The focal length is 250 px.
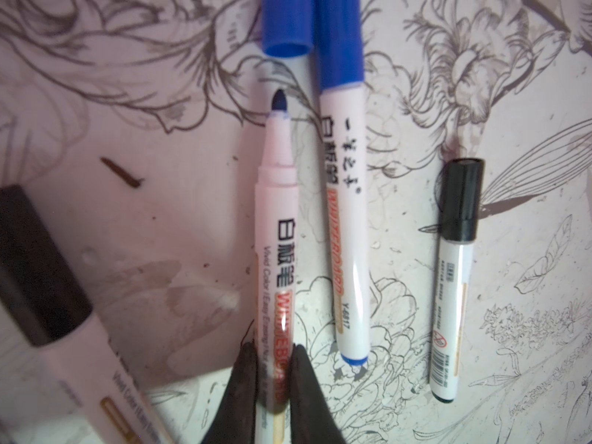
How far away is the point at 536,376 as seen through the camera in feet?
0.864

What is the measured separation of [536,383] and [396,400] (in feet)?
0.681

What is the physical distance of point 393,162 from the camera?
4.20 inches

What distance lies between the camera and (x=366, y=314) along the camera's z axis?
0.336 ft

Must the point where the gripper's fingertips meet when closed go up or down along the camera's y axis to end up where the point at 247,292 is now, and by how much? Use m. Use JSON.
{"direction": "up", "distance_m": 0.025}

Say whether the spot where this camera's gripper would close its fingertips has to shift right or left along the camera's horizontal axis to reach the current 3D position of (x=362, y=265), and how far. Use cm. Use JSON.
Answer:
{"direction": "right", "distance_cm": 3.4}

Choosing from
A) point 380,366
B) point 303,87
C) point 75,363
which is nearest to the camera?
point 75,363

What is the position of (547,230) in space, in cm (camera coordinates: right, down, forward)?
(17.0, 0.5, 18.8)

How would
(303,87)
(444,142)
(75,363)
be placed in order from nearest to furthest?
(75,363) → (303,87) → (444,142)

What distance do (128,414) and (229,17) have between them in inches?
4.30

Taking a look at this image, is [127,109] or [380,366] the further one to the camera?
[380,366]

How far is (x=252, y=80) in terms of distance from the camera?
2.83 inches

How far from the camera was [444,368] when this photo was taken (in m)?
0.152

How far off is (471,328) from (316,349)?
124 millimetres

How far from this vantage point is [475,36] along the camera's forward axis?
10.9cm

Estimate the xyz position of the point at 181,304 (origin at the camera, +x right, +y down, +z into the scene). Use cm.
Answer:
(-3.8, 2.6, 8.0)

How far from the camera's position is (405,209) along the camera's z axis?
0.118m

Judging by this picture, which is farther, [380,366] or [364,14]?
[380,366]

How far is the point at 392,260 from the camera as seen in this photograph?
0.403 ft

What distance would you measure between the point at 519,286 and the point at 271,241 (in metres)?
0.206

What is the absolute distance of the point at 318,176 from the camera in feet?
0.299

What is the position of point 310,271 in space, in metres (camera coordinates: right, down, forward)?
(0.005, 0.018, 0.101)

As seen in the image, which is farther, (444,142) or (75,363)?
(444,142)

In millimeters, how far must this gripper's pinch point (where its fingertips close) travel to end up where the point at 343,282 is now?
39

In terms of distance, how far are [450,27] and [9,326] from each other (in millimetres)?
171

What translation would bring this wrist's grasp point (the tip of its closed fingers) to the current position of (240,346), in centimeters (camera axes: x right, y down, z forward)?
(-1.2, -0.4, 0.1)

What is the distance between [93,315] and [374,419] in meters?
0.161
